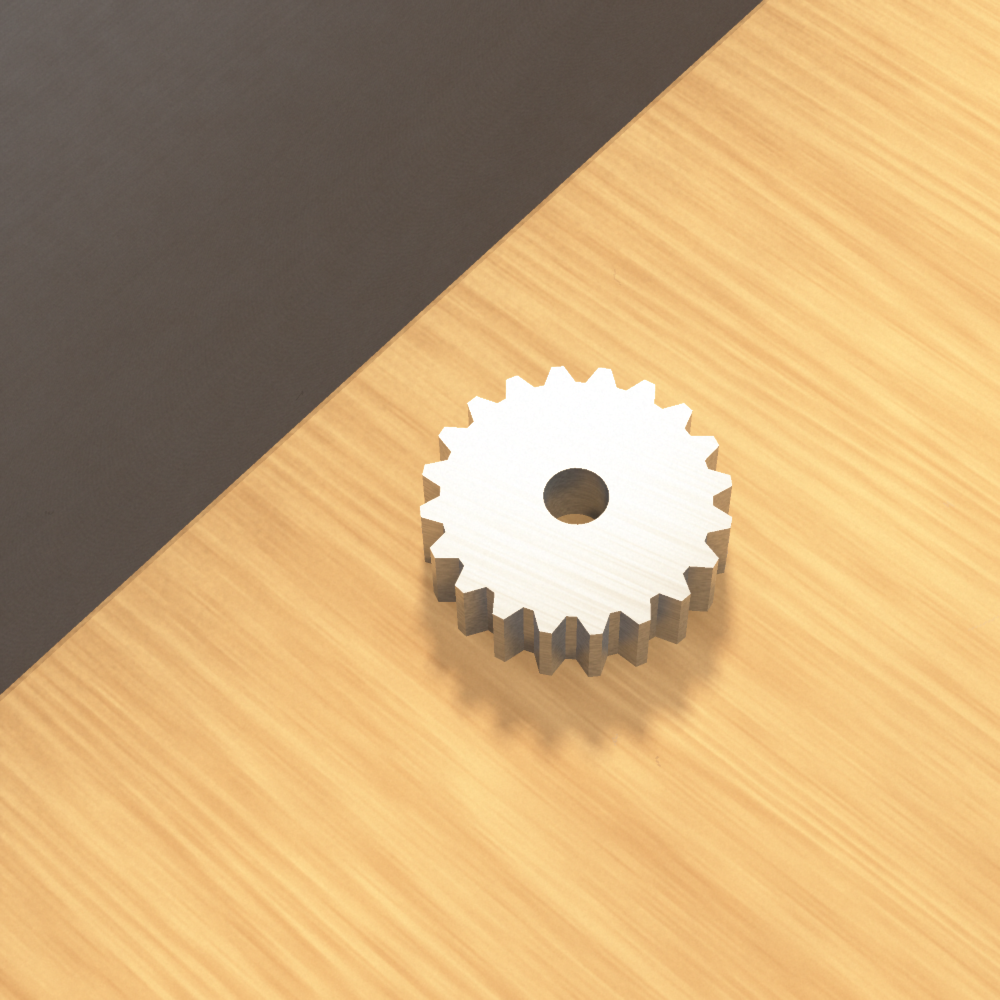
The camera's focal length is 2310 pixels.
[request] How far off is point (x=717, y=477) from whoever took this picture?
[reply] 40.6 cm
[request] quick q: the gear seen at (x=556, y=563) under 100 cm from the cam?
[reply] Yes
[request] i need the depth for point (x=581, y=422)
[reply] 41.3 cm
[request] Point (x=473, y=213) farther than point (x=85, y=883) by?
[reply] 41.5 cm
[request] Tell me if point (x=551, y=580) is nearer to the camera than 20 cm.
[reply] No
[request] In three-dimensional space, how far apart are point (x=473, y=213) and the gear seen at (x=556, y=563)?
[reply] 41.8 cm
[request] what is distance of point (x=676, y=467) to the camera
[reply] 40.8 cm
